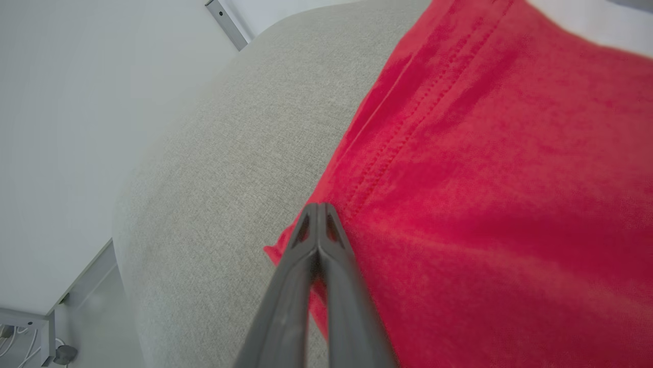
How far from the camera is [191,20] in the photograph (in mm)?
757

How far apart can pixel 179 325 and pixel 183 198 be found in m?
0.111

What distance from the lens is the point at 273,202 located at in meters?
0.172

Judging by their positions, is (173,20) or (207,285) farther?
(173,20)

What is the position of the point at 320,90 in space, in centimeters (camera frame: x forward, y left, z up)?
(21.0, 0.4, 9.6)

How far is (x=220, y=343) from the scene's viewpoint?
0.148 meters

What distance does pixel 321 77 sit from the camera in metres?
0.219

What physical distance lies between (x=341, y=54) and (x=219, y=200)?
0.549ft

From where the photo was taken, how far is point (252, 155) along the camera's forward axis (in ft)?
0.678

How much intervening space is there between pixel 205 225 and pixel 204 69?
2.704 ft

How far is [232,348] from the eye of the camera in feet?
0.469

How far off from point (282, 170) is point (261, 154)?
0.033 metres

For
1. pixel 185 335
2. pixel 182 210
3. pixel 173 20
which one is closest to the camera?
pixel 185 335

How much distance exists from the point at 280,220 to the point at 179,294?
0.096 m

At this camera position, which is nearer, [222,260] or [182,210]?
[222,260]

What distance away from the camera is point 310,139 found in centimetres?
18.3

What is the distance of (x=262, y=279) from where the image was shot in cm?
15.0

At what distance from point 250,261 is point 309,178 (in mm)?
66

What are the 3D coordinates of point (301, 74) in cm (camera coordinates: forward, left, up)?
(23.7, 2.2, 12.4)

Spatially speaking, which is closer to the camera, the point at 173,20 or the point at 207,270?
the point at 207,270

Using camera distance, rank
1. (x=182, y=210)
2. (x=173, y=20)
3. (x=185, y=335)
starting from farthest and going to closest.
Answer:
(x=173, y=20) → (x=182, y=210) → (x=185, y=335)

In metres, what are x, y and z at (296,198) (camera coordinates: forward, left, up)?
(0.163, 0.019, 0.004)

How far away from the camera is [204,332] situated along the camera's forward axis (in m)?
0.157
